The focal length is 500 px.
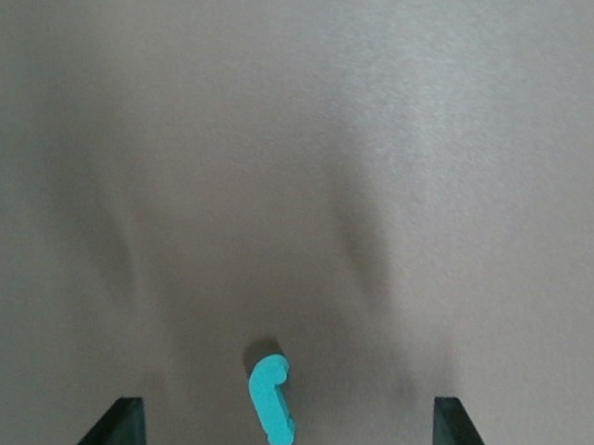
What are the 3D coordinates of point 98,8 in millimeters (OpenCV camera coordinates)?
(-65, -71, 168)

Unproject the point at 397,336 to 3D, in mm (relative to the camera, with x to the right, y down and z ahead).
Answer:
(36, 41, 180)

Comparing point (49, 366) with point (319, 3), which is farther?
point (49, 366)

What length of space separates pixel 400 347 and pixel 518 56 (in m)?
0.109

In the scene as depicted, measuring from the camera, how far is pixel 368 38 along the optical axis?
0.539 feet

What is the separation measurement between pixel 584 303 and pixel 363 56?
0.387 feet

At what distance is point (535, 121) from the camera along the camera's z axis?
16.6cm

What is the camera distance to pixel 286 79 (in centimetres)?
16.8

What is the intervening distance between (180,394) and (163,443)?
0.021 m

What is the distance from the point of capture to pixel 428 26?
0.163 meters

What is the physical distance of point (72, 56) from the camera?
0.171 m

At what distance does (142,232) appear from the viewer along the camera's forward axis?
0.179m

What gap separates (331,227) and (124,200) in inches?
2.86

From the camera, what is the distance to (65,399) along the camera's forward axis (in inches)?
7.52

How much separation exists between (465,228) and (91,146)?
5.23 inches

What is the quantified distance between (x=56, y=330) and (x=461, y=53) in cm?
17.4

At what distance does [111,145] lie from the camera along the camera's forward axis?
0.573 ft

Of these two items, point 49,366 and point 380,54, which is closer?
point 380,54

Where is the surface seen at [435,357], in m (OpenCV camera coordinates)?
(0.051, 0.050, 0.181)

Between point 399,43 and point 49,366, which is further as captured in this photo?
point 49,366

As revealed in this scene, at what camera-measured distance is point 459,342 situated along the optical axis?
0.180m
